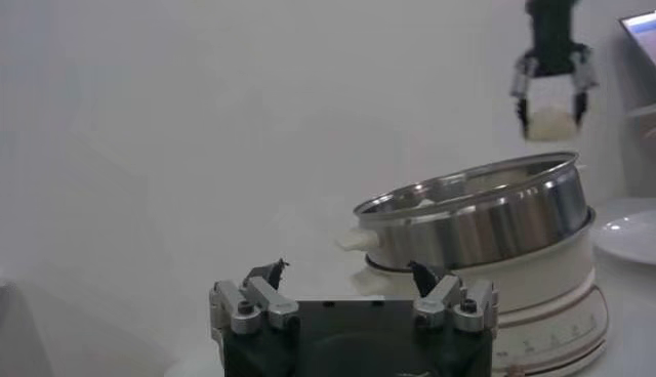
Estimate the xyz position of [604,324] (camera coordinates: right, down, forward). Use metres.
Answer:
(0.279, 0.136, 0.340)

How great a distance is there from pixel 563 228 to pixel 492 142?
581 millimetres

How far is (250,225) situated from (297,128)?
23.0 centimetres

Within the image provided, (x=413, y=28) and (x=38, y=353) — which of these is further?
(x=413, y=28)

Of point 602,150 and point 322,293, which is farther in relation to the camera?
point 602,150

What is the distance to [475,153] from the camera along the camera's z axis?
2.739 feet

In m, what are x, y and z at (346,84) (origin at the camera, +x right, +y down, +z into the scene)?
(0.039, -0.236, 0.756)

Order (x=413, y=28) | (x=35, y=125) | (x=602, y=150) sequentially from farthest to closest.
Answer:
1. (x=602, y=150)
2. (x=413, y=28)
3. (x=35, y=125)

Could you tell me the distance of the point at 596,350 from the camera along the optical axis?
330mm

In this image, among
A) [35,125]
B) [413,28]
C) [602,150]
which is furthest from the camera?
[602,150]

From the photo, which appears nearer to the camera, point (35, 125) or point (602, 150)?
point (35, 125)

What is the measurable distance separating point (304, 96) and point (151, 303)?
525mm

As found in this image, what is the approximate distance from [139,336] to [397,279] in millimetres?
559

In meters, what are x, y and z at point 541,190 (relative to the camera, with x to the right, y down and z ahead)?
(0.200, 0.000, 0.316)

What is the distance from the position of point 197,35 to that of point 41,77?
0.289 meters

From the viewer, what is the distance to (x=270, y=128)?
713mm

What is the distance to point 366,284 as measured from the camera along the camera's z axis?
0.424 metres

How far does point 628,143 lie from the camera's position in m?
0.950

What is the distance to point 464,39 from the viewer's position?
2.727 ft

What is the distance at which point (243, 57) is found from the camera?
70.0cm

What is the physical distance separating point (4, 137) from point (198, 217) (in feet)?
1.182

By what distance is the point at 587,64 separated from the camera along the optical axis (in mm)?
448

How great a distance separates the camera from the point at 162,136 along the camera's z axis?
0.662 m
